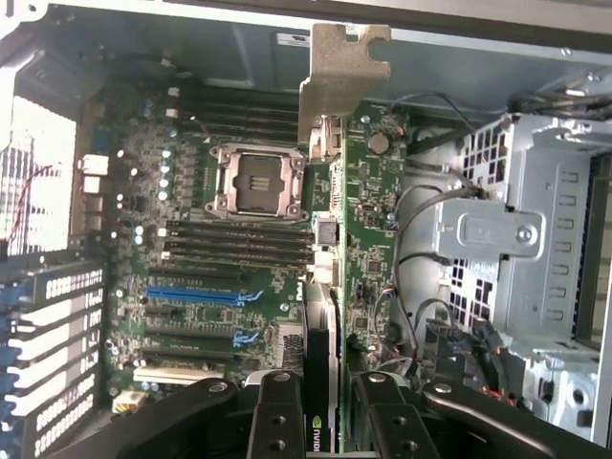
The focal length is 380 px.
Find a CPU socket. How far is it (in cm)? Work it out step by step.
Position in the image: (260, 179)
Edge pixels: (217, 182), (302, 182)
Size in pixels = 302 - 217 = 85 px
Actual size ~ 8.4 cm
Distance = focal length * actual size / size in pixels = 380 * 8.4 / 85 = 37.6 cm
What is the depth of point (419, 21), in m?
0.23
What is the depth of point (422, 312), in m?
0.36
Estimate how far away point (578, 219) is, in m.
0.30
